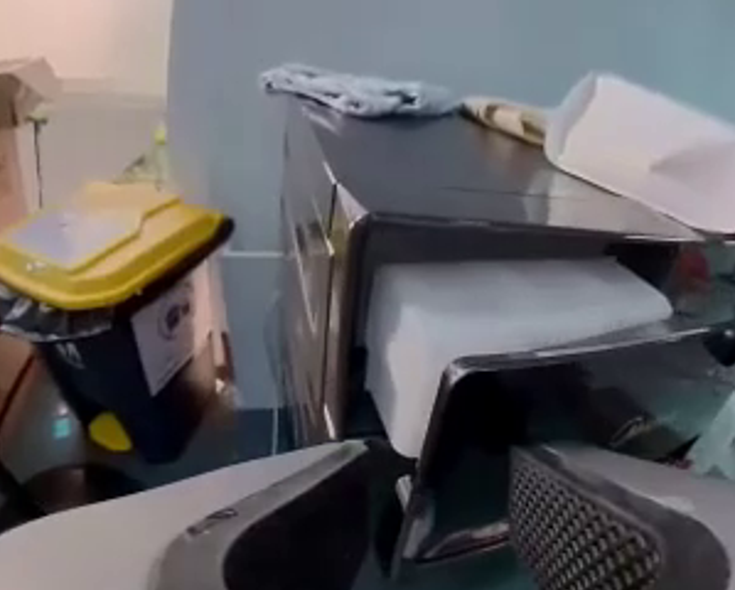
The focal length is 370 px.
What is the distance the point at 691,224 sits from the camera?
0.209 meters

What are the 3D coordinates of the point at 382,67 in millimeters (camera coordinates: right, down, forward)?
(21, -511, 751)

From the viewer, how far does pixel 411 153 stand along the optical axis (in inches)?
9.30

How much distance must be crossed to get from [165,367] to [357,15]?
2.774ft

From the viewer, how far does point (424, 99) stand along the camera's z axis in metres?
0.353

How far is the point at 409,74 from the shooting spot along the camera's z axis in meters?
0.770

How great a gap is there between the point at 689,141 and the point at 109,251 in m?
0.790

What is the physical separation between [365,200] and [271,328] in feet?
2.674

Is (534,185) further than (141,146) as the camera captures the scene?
No

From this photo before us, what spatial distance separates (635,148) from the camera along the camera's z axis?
22.5 centimetres

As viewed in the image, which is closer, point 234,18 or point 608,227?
point 608,227

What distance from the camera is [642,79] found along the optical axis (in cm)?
87.1

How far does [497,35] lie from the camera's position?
0.742 meters

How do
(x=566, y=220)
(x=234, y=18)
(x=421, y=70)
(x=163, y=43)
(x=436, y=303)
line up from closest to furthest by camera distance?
(x=436, y=303), (x=566, y=220), (x=234, y=18), (x=421, y=70), (x=163, y=43)

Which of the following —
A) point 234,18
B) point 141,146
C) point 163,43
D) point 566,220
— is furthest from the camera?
point 141,146

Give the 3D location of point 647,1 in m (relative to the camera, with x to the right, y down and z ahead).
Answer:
(0.805, -0.876, 0.713)

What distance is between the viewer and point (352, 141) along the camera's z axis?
24.0cm

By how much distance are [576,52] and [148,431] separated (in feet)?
4.736

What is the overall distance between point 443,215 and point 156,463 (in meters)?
1.020

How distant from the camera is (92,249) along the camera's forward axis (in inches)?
23.23

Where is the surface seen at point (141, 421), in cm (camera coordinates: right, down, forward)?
(-50.4, 28.3, 77.3)

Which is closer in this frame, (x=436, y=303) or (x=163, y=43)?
(x=436, y=303)

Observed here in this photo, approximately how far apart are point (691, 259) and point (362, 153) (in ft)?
0.768
